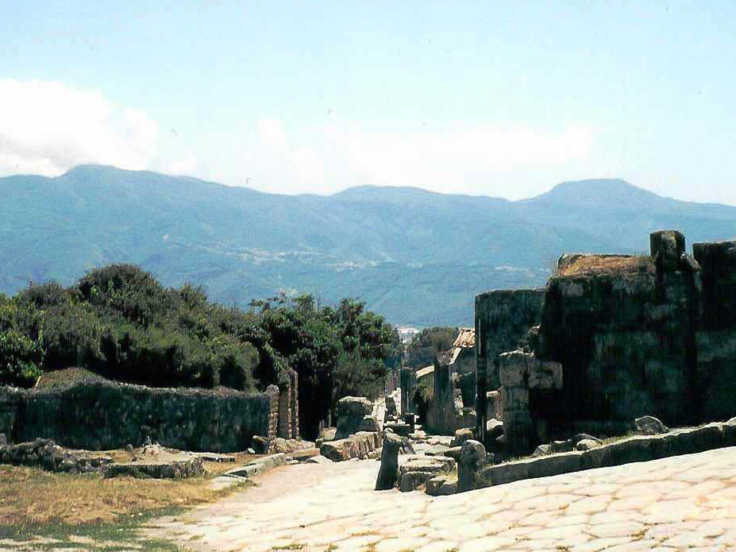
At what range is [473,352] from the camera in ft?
156

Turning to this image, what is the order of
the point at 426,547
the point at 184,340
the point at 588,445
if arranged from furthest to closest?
1. the point at 184,340
2. the point at 588,445
3. the point at 426,547

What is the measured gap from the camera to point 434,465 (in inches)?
648

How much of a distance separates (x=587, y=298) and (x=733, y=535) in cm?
822

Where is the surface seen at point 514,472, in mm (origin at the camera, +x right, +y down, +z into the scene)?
(1891, 2550, 13432)

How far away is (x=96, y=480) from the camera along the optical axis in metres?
19.5

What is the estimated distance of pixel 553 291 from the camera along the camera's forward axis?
17.1 meters

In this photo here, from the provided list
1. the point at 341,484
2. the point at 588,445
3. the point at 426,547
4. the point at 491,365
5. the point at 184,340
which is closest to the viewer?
the point at 426,547

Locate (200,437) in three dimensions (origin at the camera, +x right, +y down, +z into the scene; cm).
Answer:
(-441, 424, 2713)

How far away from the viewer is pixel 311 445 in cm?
3018

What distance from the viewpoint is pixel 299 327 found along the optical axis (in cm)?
4338

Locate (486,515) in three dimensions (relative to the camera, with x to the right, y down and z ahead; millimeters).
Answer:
(1321, 2680, 11594)

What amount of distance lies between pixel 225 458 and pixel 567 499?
1510cm

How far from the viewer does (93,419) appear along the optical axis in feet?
83.2

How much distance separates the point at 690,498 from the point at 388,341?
41524 millimetres

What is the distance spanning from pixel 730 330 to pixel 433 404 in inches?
997

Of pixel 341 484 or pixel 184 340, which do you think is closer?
pixel 341 484

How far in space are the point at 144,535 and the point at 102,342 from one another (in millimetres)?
18754

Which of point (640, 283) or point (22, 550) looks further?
point (640, 283)

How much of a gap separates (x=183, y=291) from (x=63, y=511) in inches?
1087

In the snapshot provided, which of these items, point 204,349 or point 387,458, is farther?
point 204,349

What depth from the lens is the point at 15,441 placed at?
24.8 m

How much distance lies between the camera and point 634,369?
651 inches
